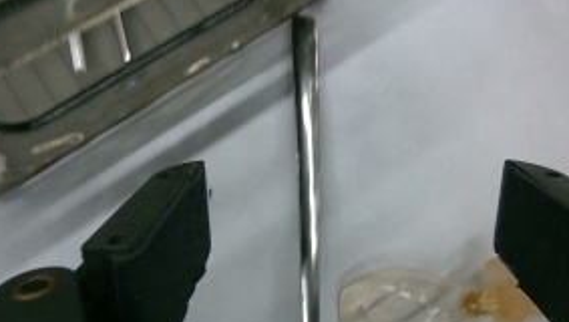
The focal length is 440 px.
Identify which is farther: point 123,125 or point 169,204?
point 123,125

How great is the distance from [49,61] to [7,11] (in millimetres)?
82

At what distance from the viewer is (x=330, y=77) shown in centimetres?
16.4

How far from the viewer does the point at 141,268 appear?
2.72 inches

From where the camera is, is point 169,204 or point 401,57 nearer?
point 169,204

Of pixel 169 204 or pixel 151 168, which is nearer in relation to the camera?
pixel 169 204

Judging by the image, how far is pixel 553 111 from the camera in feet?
0.53

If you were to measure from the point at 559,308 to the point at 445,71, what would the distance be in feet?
0.35

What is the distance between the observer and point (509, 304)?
0.14 meters

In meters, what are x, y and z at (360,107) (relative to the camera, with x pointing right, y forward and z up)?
(0.029, 0.161, 0.020)

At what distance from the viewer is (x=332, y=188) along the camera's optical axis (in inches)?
6.15

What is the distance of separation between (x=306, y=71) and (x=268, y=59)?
0.050 ft

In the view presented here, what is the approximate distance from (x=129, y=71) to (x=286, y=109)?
5.6cm

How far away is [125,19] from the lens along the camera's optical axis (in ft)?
0.55

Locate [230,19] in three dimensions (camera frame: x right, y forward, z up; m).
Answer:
(-0.017, 0.138, 0.044)

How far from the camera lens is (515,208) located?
9.0 centimetres

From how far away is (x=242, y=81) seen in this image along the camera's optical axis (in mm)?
164

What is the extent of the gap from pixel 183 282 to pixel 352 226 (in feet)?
0.26

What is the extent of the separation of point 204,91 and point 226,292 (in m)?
0.07

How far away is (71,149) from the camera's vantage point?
15.5cm

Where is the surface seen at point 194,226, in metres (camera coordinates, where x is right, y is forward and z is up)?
(-0.018, 0.092, -0.013)
